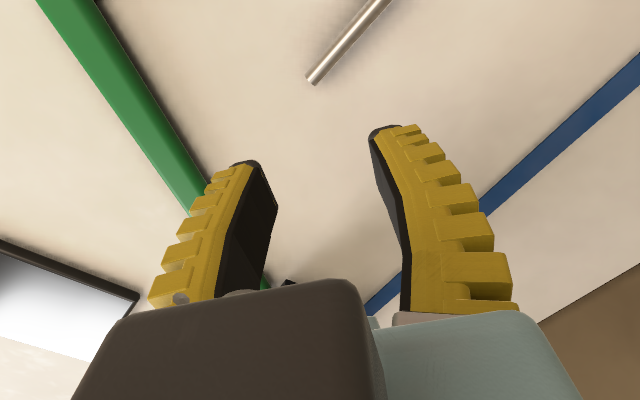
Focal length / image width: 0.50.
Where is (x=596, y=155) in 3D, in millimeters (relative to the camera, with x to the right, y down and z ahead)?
(257, -41, 305)

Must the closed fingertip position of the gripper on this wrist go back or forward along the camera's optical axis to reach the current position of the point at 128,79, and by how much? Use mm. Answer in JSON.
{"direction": "forward", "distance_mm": 104}

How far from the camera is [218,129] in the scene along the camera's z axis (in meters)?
0.288

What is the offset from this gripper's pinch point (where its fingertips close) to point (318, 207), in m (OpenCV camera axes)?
(-0.002, 0.017, 0.198)

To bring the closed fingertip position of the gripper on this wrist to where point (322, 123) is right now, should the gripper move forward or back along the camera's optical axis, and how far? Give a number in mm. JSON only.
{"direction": "forward", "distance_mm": 143}

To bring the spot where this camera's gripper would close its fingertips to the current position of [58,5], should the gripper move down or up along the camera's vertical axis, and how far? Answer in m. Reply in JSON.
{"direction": "up", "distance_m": 0.119}

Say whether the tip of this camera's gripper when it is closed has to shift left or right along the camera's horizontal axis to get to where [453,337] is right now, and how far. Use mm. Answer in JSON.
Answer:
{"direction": "right", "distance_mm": 20}

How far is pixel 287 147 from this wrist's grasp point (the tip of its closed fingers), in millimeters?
164

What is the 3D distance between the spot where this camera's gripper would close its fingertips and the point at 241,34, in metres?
0.162

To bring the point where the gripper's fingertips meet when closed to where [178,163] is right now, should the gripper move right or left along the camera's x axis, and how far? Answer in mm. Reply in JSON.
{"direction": "left", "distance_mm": 124}

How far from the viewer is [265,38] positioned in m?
0.245

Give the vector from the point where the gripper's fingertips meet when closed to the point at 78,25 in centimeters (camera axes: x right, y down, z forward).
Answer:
(-16.4, -10.9, 8.1)

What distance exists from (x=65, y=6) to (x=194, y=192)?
159 millimetres

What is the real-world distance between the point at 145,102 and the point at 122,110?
2.0 cm

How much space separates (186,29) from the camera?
0.241 meters

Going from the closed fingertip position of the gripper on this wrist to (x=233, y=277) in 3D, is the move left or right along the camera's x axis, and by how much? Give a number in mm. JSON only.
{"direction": "left", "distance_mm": 25}

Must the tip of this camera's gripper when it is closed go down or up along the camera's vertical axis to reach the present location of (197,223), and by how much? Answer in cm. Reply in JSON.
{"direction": "down", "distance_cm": 1.7}

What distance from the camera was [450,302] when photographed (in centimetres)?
6.4

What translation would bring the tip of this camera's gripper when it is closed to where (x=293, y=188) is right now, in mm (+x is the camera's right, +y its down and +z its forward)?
(-26, -2, 184)

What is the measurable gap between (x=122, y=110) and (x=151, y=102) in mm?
23
